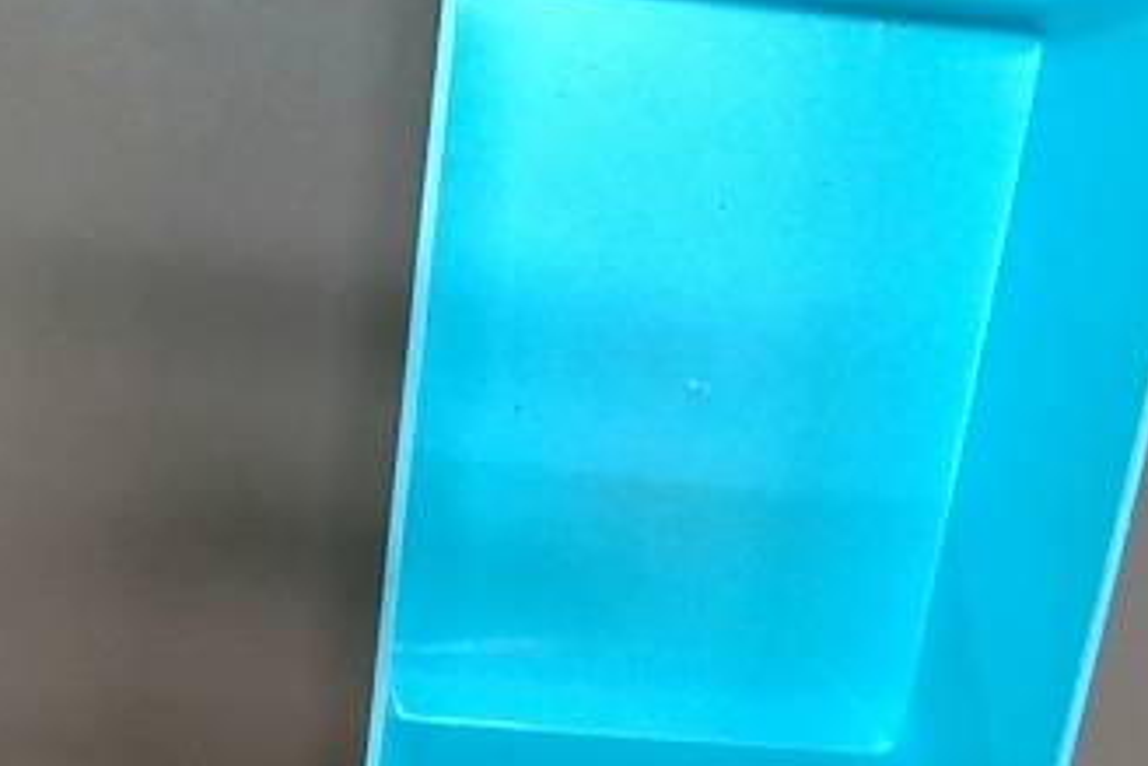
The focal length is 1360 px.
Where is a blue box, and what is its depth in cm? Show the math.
Location: (813, 229)
Opposite edges: (407, 385), (1142, 461)
Apparent size = √((1142 - 407)² + (461 - 385)²) = 739 px
Real size ≈ 25.4 cm
Depth = focal length · real size / apparent size = 1360 · 25.4 / 739 = 46.7 cm
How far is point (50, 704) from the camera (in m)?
0.552
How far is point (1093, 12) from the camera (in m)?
0.448
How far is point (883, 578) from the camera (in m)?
0.549
